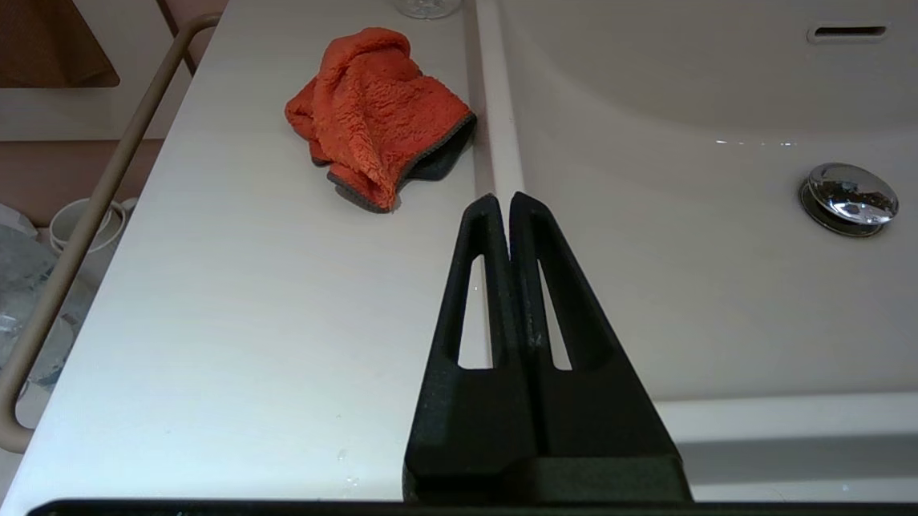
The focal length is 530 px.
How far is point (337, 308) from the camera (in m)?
0.29
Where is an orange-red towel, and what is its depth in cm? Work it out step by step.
Position in the image: (373, 111)
Edge pixels: (321, 59), (431, 180)
Apparent span = √((431 − 321)² + (180 − 59)²) = 164 px
True span ≈ 10.2 cm
Depth = focal length × true span ÷ apparent span = 530 × 10.2 ÷ 164 = 33.0 cm
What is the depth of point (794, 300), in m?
0.36
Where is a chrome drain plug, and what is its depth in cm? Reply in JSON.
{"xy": [849, 196], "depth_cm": 41.6}
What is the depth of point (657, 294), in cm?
35.3
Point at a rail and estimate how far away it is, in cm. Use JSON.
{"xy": [73, 260], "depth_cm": 35.5}
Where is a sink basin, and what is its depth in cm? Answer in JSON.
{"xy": [706, 300], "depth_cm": 35.6}
